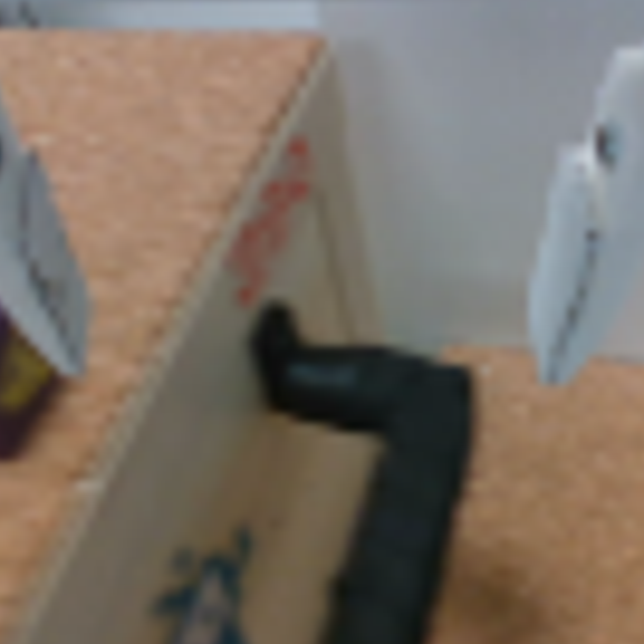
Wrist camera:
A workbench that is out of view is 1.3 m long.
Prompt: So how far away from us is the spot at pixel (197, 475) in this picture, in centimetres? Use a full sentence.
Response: From the lens, the spot at pixel (197, 475) is about 31.7cm away.

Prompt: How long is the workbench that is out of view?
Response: 1.3 m

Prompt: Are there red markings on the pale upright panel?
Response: Yes, there are

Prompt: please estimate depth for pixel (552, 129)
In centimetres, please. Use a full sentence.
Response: The depth of pixel (552, 129) is 47.0cm.

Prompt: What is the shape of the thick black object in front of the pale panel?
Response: Bent, like a hook

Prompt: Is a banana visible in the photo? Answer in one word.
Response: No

